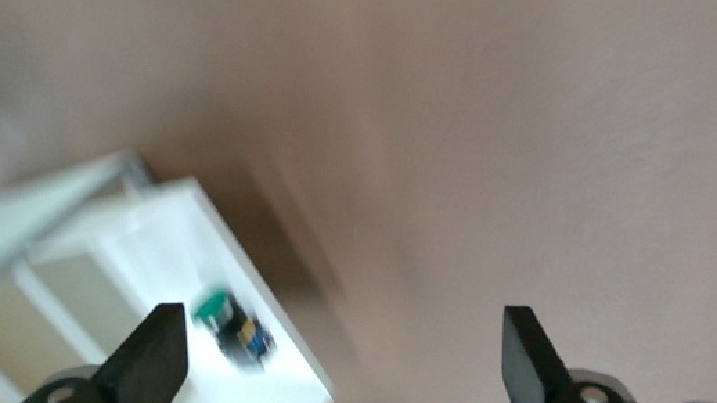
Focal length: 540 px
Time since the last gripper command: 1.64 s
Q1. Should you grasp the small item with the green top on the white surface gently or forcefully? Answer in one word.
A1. Gently

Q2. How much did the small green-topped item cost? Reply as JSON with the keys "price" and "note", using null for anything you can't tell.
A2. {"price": null, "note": "The price can't be told from the photo."}

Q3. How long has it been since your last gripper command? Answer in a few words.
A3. 1.64 seconds

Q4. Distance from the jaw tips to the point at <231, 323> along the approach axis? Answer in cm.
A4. 31.6 centimetres

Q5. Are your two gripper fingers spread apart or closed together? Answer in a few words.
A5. Spread apart

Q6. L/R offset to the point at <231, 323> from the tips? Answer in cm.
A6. left by 12.5 centimetres

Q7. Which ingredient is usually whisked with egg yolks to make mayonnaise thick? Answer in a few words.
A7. Oil, added slowly

